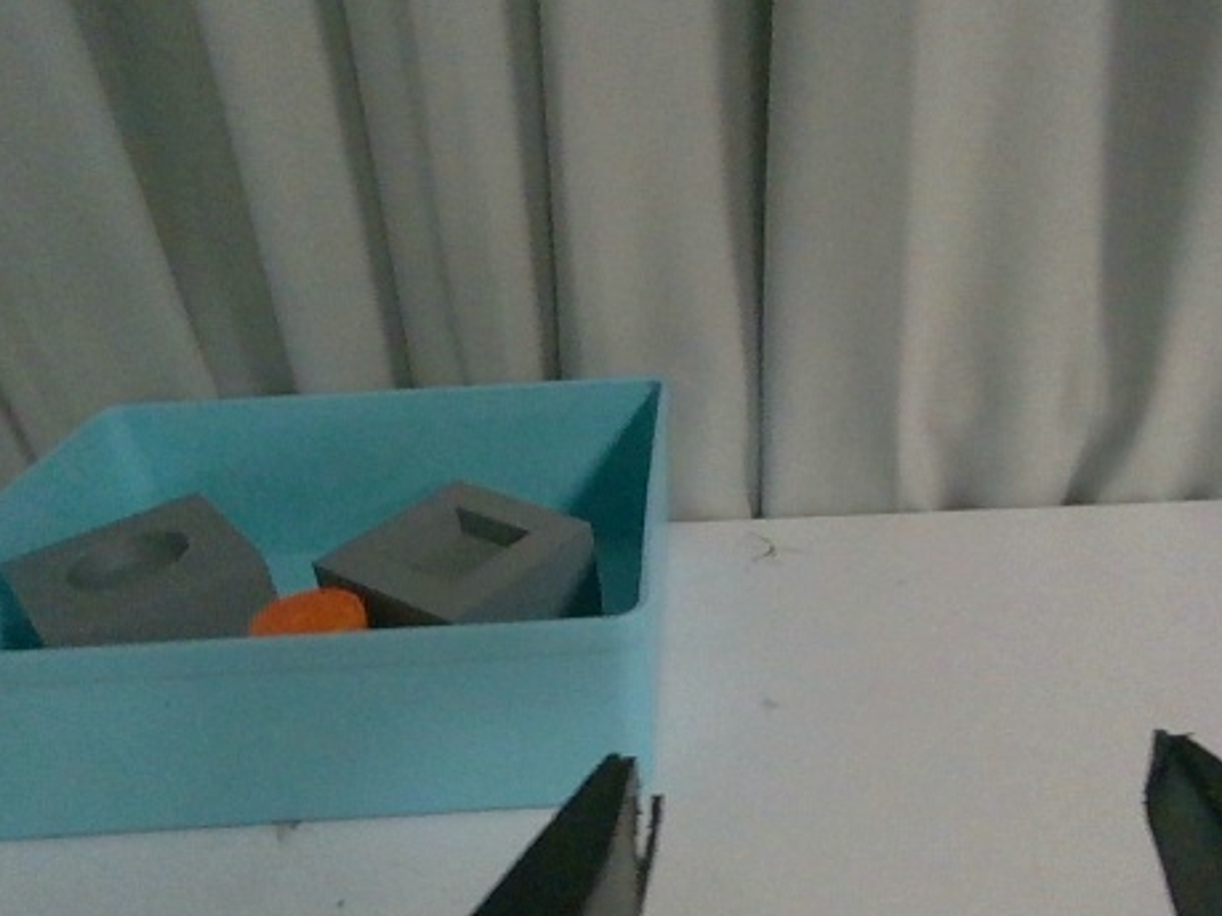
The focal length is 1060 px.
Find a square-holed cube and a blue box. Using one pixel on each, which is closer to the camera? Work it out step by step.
Square-holed cube: at (475, 552), depth ≈ 49.3 cm
Blue box: at (179, 733), depth ≈ 41.2 cm
Comparison: 41.2 < 49.3
Answer: blue box
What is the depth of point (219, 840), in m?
0.440
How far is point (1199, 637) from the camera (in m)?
0.541
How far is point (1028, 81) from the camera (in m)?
0.517
